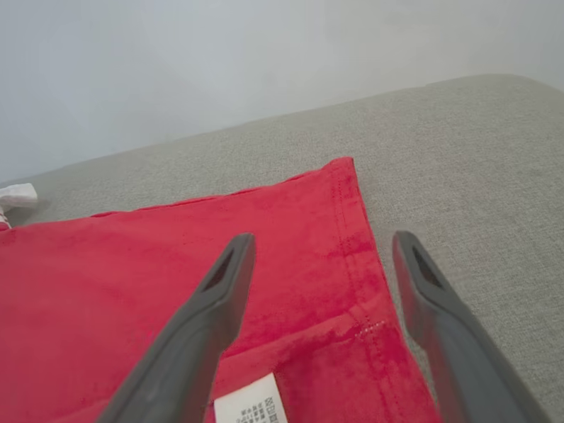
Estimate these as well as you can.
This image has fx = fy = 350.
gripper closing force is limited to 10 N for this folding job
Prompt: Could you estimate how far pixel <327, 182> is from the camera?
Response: 9.3in.

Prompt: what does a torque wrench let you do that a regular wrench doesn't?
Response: it lets you tighten a bolt to a specific, measured torque.

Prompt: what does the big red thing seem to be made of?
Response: some kind of fabric

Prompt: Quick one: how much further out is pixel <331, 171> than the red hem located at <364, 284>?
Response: 3.0in.

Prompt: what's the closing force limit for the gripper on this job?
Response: the closing force limit is 10 N.

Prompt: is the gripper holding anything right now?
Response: no, its two fingers are open and don't appear to be gripping anything.

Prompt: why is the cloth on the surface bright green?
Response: it's not green, it's red

